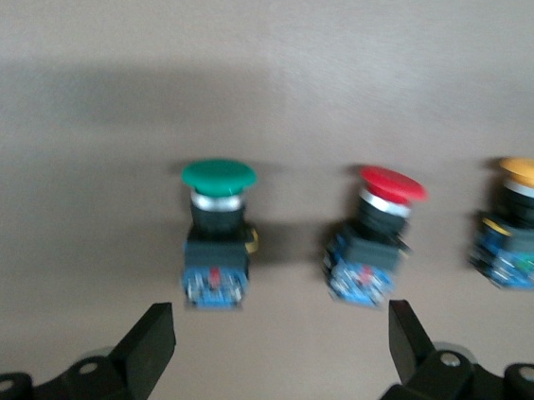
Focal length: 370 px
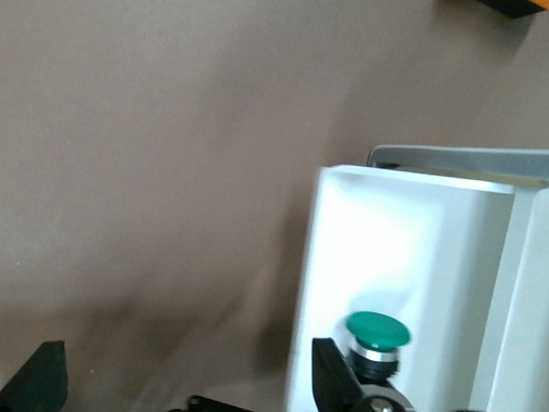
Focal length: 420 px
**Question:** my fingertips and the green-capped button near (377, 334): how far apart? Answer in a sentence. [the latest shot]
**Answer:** It's 0.123 m.

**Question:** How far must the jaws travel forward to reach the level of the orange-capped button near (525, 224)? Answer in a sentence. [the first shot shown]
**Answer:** I'd say 0.061 m.

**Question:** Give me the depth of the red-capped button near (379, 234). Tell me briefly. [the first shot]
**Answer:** About 0.209 m.

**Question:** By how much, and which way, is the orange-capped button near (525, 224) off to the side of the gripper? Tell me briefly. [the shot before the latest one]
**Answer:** Should be 0.147 m right.

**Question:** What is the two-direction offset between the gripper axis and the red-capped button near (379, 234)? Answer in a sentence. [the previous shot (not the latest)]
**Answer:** Adjust 0.054 m right and 0.020 m up.

